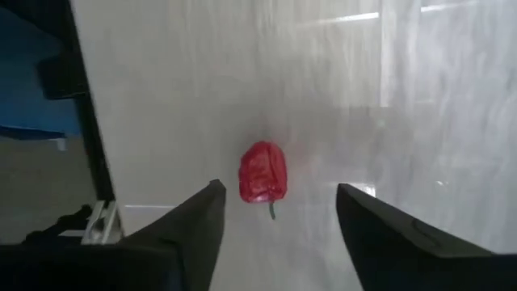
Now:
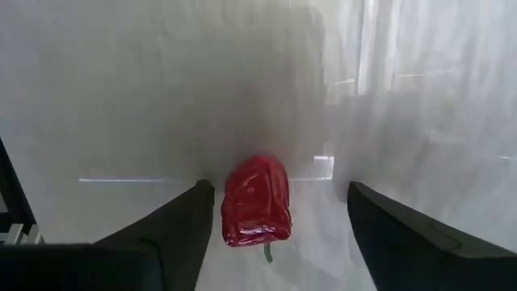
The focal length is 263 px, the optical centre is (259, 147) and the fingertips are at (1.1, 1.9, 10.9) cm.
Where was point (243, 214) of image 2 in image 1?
[253, 178]
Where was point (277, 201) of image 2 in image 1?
[274, 170]
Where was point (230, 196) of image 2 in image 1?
[244, 165]
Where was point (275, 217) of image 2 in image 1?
[275, 179]
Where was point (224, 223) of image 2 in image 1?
[241, 183]
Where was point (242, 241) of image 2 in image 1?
[253, 197]
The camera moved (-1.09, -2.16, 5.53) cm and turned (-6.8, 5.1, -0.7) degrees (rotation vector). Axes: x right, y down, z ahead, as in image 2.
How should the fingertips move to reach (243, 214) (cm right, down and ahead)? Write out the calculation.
Same point in image 1: (253, 178)
Lens distortion: small
Corrected for the turn = (253, 178) rotated by (6.8, -5.1, 0.7) degrees = (229, 146)
Parallax in y = 146 − 214 = -68 px
Pixels from centre = 146 − 147 = -1 px
Depth = (focal length × move down − pixels from centre × move ahead) ÷ parallax = (263 × (-2.16) − (-1) × 5.53) ÷ (-68) = (-568.08 − (-5.53)) ÷ (-68) = -562.55 ÷ (-68) = 8.3 cm
Right of the camera = (x − centre x) × depth ÷ focal length = (243 − 259) × 8.3 ÷ 263 = -0.5 cm
Down from the camera = (y − centre y) × depth ÷ focal length = (214 − 147) × 8.3 ÷ 263 = 2.1 cm
From the fingertips = (right, down, depth) − fingertips = (-0.5, 2.1, 8.3) − (1.1, 1.9, 10.9) = (-1.6, 0.2, -2.6) cm
Is that point where the fingertips would close? maybe
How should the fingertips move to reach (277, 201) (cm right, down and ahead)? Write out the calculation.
Same point in image 1: (274, 170)
Lens distortion: small
Corrected for the turn = (274, 170) rotated by (6.8, -5.1, 0.7) degrees = (250, 139)
Parallax in y = 139 − 201 = -62 px
Pixels from centre = 139 − 147 = -8 px
Depth = (focal length × move down − pixels from centre × move ahead) ÷ parallax = (263 × (-2.16) − (-8) × 5.53) ÷ (-62) = (-568.08 − (-44.24)) ÷ (-62) = -523.84 ÷ (-62) = 8.4 cm
Right of the camera = (x − centre x) × depth ÷ focal length = (277 − 259) × 8.4 ÷ 263 = 0.6 cm
Down from the camera = (y − centre y) × depth ÷ focal length = (201 − 147) × 8.4 ÷ 263 = 1.7 cm
From the fingertips = (right, down, depth) − fingertips = (0.6, 1.7, 8.4) − (1.1, 1.9, 10.9) = (-0.5, -0.2, -2.5) cm
Is that point where the fingertips would close? yes
